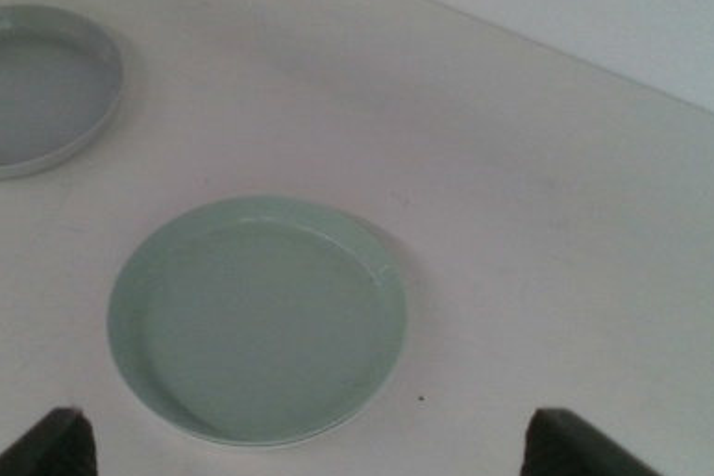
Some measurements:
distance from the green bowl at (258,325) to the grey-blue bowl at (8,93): 29.9 cm.
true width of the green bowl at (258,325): 18.3 cm.
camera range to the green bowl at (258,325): 52.3 cm.
